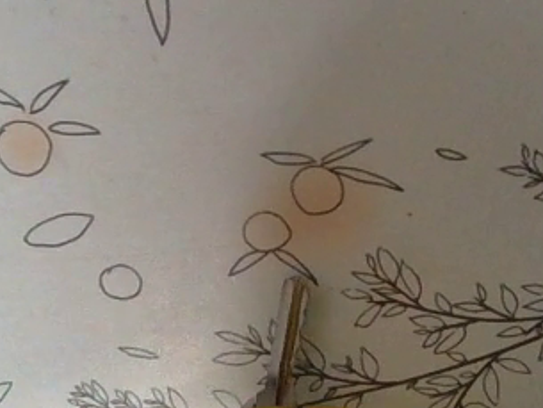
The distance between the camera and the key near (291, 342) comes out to ninety-six millimetres.
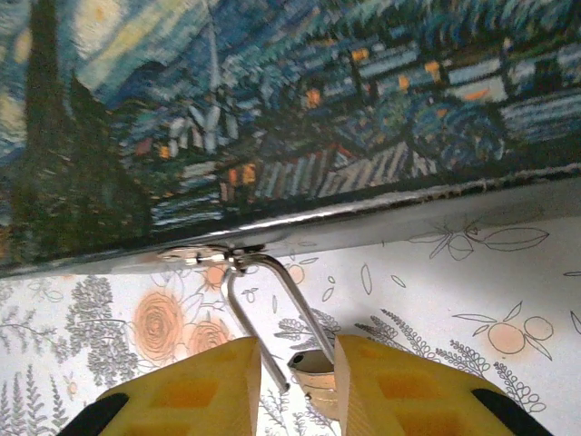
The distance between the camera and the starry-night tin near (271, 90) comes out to eighty-six millimetres.
